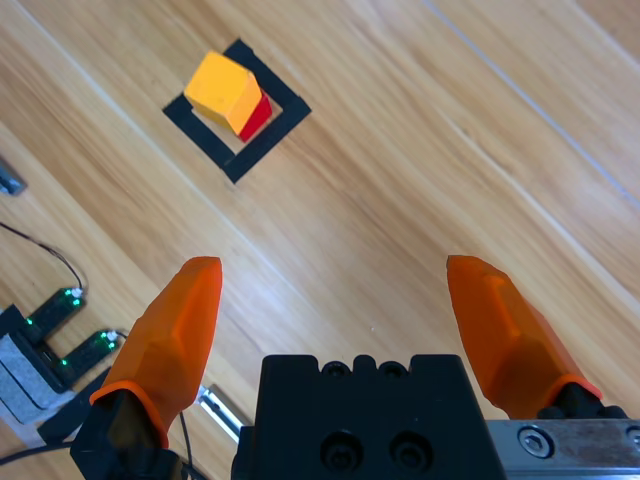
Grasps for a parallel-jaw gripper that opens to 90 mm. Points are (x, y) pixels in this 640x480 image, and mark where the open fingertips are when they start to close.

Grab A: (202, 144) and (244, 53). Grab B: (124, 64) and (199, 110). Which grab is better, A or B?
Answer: A

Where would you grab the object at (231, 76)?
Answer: [[189, 73], [267, 126]]

